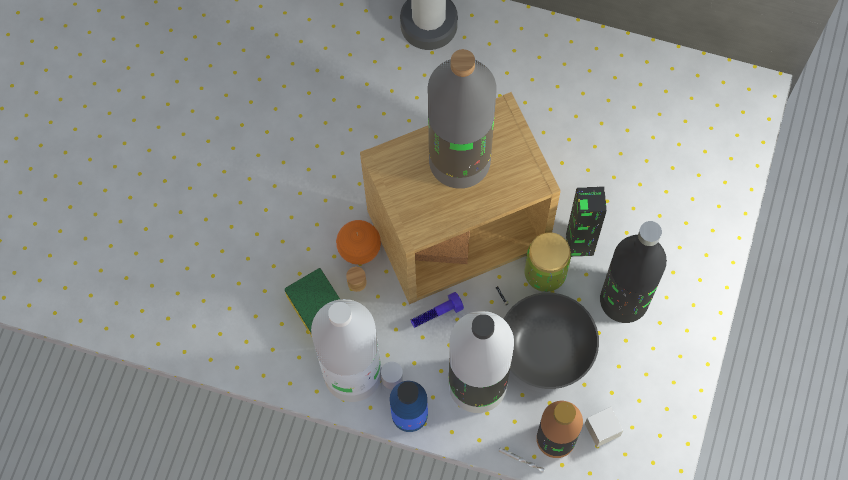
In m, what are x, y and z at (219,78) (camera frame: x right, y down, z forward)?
(-0.334, -0.264, 2.408)

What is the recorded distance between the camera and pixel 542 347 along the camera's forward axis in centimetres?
224.2

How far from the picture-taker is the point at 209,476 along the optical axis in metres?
2.806

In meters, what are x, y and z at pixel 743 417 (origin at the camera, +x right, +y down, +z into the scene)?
(0.614, 0.341, 2.835)

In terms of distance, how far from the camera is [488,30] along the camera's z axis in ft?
7.981

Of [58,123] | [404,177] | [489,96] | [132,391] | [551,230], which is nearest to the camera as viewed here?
[489,96]

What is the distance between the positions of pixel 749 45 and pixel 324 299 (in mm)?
790

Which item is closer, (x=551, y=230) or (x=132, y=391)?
(x=551, y=230)

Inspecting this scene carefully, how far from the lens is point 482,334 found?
1.931 metres

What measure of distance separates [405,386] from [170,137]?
0.605 m

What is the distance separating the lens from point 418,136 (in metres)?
2.114

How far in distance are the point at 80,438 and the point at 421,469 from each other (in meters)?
0.658

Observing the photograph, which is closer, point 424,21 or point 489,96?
point 489,96

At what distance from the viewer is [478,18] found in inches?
96.09

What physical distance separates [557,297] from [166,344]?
23.64 inches

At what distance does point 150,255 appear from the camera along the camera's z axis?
2304 millimetres

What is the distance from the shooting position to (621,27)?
2.424 m
